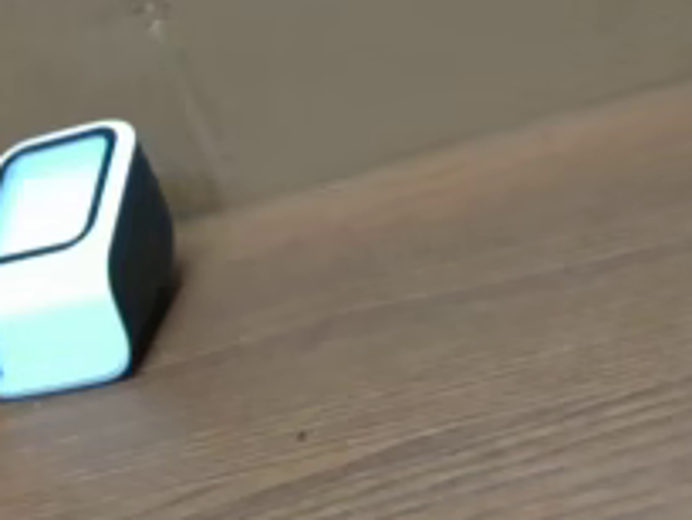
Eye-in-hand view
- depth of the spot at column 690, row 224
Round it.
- About 48 centimeters.
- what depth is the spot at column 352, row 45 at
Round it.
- Looks like 62 centimeters.
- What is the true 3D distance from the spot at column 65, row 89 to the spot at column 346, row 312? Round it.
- The distance is about 25 centimeters.
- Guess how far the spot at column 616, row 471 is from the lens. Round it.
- Around 37 centimeters.
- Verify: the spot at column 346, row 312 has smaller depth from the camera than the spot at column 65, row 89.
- Yes.
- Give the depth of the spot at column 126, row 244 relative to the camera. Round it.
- I'd say 54 centimeters.
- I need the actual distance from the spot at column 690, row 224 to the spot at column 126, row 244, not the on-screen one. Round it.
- Looks like 27 centimeters.
